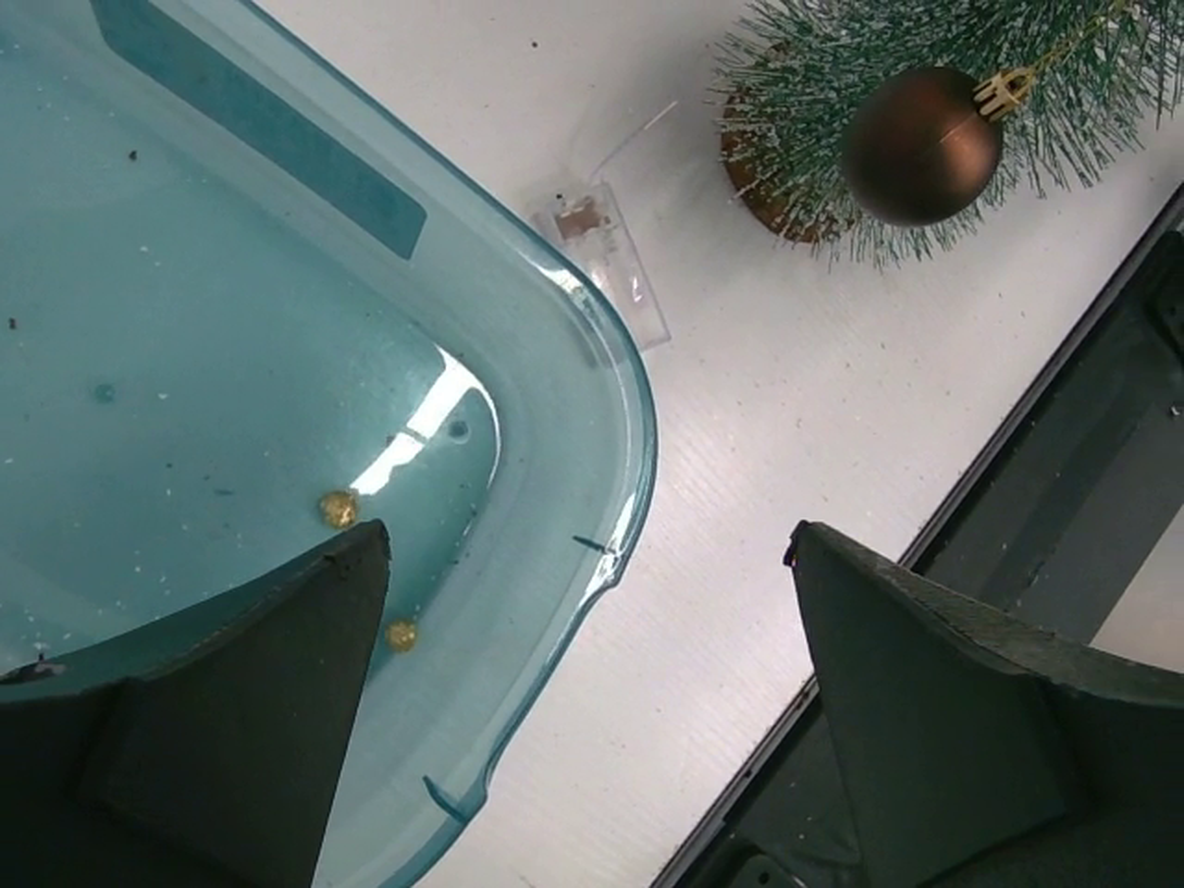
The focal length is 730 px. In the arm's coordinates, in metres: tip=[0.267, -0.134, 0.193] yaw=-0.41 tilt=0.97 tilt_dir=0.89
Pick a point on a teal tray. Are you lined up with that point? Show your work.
Teal tray: at (269, 306)
Where the gripper would land, going straight down: (448, 506)
Gap right in the image ≈ -0.073 m
Gap up in the image ≈ 0.082 m
Image right, in the arm's axes = (cos(yaw), sin(yaw)) = (cos(-0.41), sin(-0.41)) = (0.917, -0.399)
Image up, in the arm's axes = (-sin(yaw), cos(yaw)) = (0.399, 0.917)
Move = gap right × image right + gap up × image up = -0.073 × (0.917, -0.399) + 0.082 × (0.399, 0.917) = (-0.034, 0.104) m
Target = tip + move = (0.267, -0.134) + (-0.034, 0.104) = (0.233, -0.030) m
Length of the move = √((-0.034)² + 0.104²) = 0.109 m
Lined up (within 0.02 m)? 0.109 ≥ 0.02, so no
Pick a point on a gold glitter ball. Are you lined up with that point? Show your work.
Gold glitter ball: at (339, 507)
Where the gripper would land, going straight down: (448, 506)
Gap right in the image ≈ -0.045 m
Gap up in the image ≈ 0.000 m
Image right, in the arm's axes = (cos(yaw), sin(yaw)) = (cos(-0.41), sin(-0.41)) = (0.917, -0.399)
Image up, in the arm's axes = (-sin(yaw), cos(yaw)) = (0.399, 0.917)
Move = gap right × image right + gap up × image up = -0.045 × (0.917, -0.399) + 0.000 × (0.399, 0.917) = (-0.041, 0.018) m
Target = tip + move = (0.267, -0.134) + (-0.041, 0.018) = (0.226, -0.116) m
Length of the move = √((-0.041)² + 0.018²) = 0.045 m
Lined up (within 0.02 m)? 0.045 ≥ 0.02, so no
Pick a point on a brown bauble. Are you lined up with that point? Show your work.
Brown bauble: at (922, 152)
Where the gripper would land, going straight down: (448, 506)
Gap right in the image ≈ 0.113 m
Gap up in the image ≈ 0.108 m
Image right, in the arm's axes = (cos(yaw), sin(yaw)) = (cos(-0.41), sin(-0.41)) = (0.917, -0.399)
Image up, in the arm's axes = (-sin(yaw), cos(yaw)) = (0.399, 0.917)
Move = gap right × image right + gap up × image up = 0.113 × (0.917, -0.399) + 0.108 × (0.399, 0.917) = (0.147, 0.054) m
Target = tip + move = (0.267, -0.134) + (0.147, 0.054) = (0.414, -0.080) m
Length of the move = √(0.147² + 0.054²) = 0.157 m
Lined up (within 0.02 m)? 0.157 ≥ 0.02, so no
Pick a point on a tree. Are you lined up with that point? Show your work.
Tree: at (803, 60)
Where the gripper would land, going straight down: (448, 506)
Gap right in the image ≈ 0.124 m
Gap up in the image ≈ 0.177 m
Image right, in the arm's axes = (cos(yaw), sin(yaw)) = (cos(-0.41), sin(-0.41)) = (0.917, -0.399)
Image up, in the arm's axes = (-sin(yaw), cos(yaw)) = (0.399, 0.917)
Move = gap right × image right + gap up × image up = 0.124 × (0.917, -0.399) + 0.177 × (0.399, 0.917) = (0.184, 0.113) m
Target = tip + move = (0.267, -0.134) + (0.184, 0.113) = (0.451, -0.021) m
Length of the move = √(0.184² + 0.113²) = 0.216 m
Lined up (within 0.02 m)? 0.216 ≥ 0.02, so no
